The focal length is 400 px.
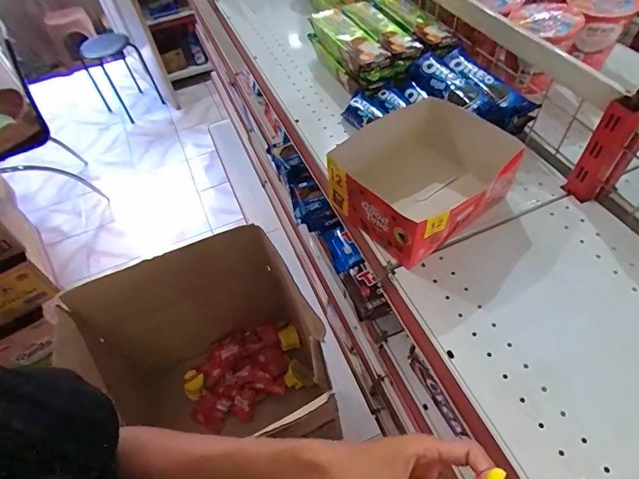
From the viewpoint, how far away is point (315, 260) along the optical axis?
1.11 metres

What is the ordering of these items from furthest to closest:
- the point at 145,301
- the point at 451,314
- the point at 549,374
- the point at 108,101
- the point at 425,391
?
the point at 108,101
the point at 145,301
the point at 425,391
the point at 451,314
the point at 549,374

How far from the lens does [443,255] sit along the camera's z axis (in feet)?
1.63

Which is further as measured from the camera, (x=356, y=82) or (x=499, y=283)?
(x=356, y=82)

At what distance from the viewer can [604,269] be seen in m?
0.46

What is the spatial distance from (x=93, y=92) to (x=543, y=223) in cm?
260.6

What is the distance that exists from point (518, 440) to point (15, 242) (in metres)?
1.37

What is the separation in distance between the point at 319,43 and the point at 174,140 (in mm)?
1815

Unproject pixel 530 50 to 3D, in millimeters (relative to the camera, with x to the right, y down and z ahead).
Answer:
(326, -292, 625)

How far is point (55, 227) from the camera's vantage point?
6.896 feet

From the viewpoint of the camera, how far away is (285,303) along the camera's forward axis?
1064mm

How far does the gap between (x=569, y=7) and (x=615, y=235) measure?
38.5cm

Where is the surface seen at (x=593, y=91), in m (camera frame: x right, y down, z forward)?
(0.434, -0.235, 0.640)

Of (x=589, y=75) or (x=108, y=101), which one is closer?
(x=589, y=75)

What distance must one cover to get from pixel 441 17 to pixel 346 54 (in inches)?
7.82

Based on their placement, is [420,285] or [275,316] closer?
[420,285]

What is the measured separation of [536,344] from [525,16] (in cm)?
51.9

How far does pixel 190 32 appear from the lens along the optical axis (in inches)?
93.37

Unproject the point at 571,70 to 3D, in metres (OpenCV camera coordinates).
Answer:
(0.394, -0.263, 0.631)

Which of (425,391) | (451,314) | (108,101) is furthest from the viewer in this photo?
(108,101)

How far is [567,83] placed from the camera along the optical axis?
64.5 centimetres

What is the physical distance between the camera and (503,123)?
21.87 inches

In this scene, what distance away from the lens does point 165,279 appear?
0.88m
